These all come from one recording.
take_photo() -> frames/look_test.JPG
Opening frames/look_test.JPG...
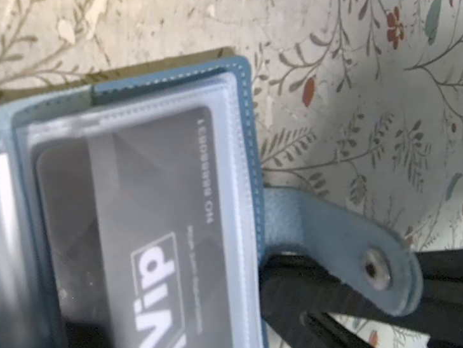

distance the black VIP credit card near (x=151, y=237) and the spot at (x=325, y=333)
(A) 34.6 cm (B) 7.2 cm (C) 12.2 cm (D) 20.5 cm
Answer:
B
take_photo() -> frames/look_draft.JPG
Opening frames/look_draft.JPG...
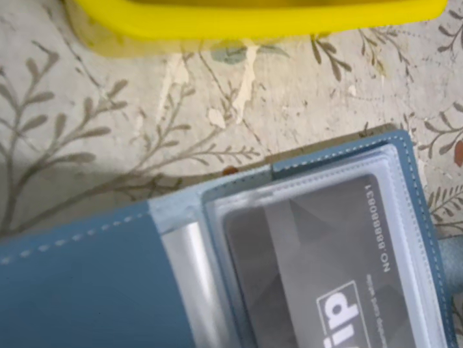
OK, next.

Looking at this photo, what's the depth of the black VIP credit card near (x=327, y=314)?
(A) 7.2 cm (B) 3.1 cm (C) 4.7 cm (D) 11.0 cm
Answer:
D
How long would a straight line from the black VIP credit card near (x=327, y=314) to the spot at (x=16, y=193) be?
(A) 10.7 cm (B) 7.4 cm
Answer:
B
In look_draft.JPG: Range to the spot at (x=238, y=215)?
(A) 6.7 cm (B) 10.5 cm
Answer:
B
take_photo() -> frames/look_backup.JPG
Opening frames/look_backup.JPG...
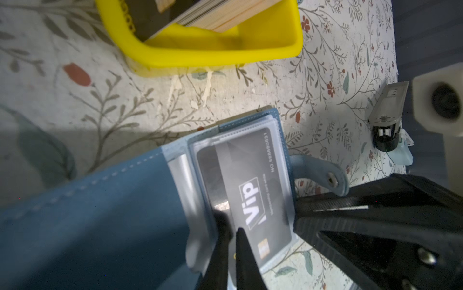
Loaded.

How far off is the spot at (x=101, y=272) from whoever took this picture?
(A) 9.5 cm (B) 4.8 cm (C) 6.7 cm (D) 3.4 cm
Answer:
C
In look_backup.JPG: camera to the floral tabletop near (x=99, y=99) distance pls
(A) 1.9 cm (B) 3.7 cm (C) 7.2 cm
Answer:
C
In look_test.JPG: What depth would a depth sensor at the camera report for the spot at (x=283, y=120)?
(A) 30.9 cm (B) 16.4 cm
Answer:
B
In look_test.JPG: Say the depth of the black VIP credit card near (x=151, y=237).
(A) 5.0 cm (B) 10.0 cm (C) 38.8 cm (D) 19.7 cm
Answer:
B
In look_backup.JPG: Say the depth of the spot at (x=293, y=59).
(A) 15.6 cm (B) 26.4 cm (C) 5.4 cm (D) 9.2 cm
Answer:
A
